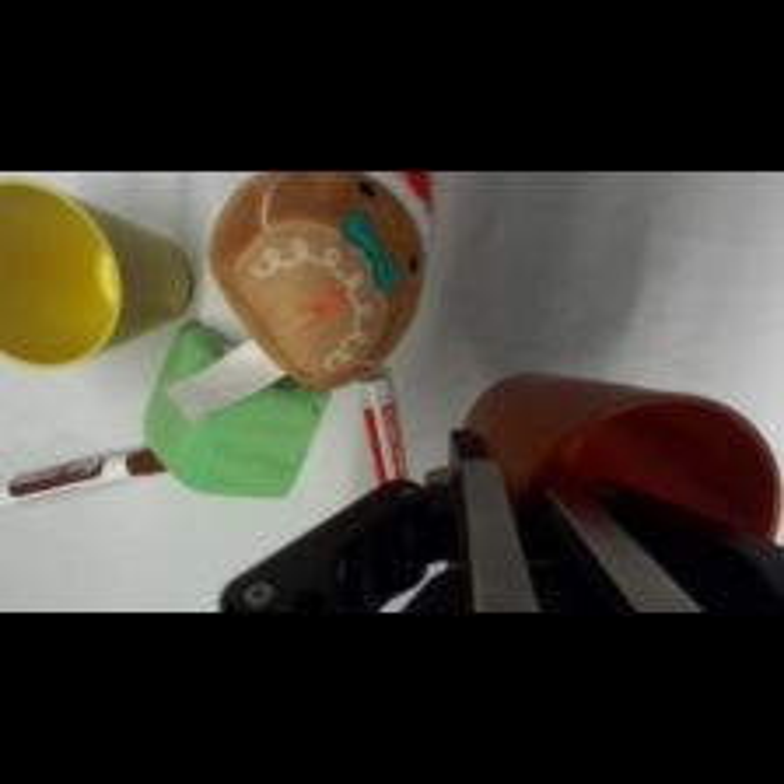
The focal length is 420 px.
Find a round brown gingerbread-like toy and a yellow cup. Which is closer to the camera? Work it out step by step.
Round brown gingerbread-like toy: pixel (323, 271), depth: about 16.8 cm
Yellow cup: pixel (78, 281), depth: about 23.9 cm
Compare the depths: 16.8 < 23.9
Answer: round brown gingerbread-like toy
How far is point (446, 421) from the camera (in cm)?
26.1
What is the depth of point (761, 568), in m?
0.080
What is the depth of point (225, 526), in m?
0.288
